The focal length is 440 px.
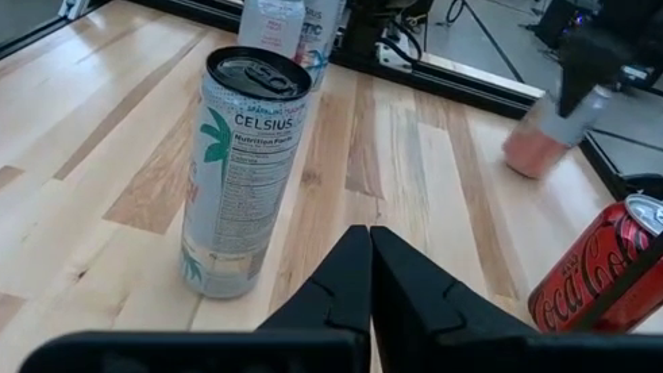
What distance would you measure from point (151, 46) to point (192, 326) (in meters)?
0.395

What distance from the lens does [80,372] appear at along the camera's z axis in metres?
0.035

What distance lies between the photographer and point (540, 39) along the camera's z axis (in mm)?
4494

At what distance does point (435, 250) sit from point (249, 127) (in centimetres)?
24.4

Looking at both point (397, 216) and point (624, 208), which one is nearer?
point (624, 208)

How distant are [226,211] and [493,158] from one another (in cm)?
41.6

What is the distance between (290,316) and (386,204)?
0.368 metres

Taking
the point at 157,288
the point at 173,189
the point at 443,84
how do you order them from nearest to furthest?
the point at 157,288 < the point at 173,189 < the point at 443,84

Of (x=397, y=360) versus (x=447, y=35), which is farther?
(x=447, y=35)

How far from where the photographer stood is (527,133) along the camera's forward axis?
0.528 meters

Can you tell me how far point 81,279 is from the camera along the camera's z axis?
277mm

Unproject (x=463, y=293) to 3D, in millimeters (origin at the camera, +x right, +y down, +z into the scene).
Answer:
(21, 17, 71)

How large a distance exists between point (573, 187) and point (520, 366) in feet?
1.971

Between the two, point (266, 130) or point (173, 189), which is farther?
point (173, 189)

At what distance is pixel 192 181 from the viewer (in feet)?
0.802

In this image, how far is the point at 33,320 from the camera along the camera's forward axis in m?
0.250

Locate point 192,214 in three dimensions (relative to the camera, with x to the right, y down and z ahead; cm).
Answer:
(-8.1, 1.6, 25.6)

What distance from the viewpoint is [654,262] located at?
0.254 m

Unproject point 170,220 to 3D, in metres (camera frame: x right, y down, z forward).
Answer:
(-0.123, 0.026, 0.335)

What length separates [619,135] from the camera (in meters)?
3.039

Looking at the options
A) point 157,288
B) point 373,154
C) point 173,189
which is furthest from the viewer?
point 373,154

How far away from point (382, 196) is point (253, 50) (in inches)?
9.17

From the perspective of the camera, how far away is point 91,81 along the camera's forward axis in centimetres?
44.2
